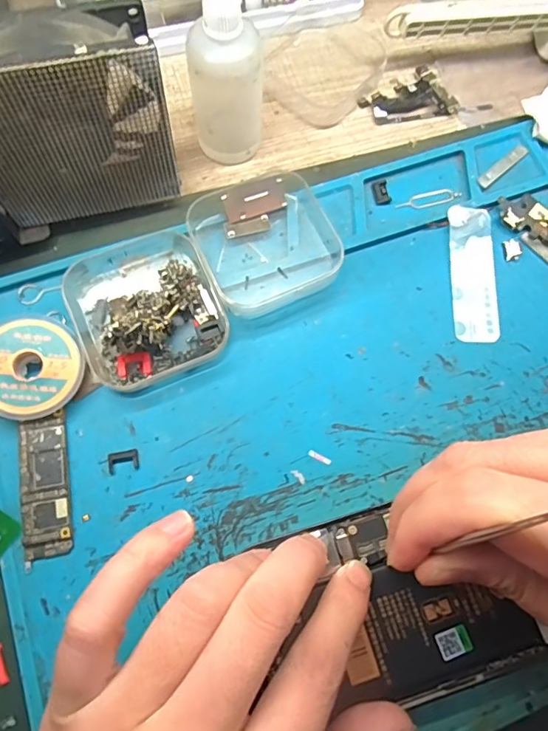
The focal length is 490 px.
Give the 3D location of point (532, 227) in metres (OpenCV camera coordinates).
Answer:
(0.133, -0.071, 0.252)

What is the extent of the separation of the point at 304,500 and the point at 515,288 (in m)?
0.147

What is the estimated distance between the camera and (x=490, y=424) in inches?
8.78

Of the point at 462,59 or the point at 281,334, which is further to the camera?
the point at 462,59

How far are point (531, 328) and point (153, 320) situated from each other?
0.583 feet

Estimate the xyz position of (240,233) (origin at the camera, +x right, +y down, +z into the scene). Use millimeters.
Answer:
(-17, -65, 242)

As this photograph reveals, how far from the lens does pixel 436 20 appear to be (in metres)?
0.260

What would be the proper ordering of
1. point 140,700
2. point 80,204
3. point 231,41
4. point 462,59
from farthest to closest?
1. point 462,59
2. point 80,204
3. point 231,41
4. point 140,700

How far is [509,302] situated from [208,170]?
17.0 centimetres

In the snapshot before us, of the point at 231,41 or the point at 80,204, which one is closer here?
the point at 231,41

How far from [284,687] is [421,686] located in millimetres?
68

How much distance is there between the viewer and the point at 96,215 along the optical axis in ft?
0.815

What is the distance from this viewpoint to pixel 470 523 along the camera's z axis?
0.438 feet

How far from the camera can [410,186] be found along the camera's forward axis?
26.2 cm

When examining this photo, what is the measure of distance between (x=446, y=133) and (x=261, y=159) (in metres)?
0.107

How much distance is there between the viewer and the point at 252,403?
221mm

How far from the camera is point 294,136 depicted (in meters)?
0.274

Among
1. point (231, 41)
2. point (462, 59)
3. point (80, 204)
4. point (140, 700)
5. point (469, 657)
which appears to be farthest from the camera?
point (462, 59)

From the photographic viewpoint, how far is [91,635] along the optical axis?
136mm

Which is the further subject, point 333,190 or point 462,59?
point 462,59

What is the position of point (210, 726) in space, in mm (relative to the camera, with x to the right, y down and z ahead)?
(-17, 96, 130)

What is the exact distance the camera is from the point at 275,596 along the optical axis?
15.0 cm

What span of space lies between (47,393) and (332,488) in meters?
0.128
